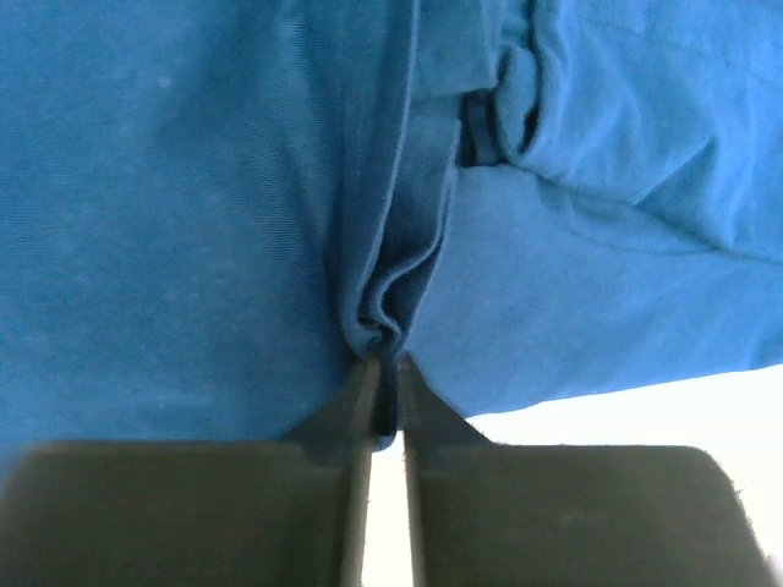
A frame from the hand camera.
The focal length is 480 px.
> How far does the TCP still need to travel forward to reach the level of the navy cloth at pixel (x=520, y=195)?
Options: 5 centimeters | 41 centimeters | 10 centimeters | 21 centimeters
5 centimeters
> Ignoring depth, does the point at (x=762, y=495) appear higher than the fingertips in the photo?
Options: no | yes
no
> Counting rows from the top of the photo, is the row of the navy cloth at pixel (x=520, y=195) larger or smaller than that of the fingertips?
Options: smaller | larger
smaller
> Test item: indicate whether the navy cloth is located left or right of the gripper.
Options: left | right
right
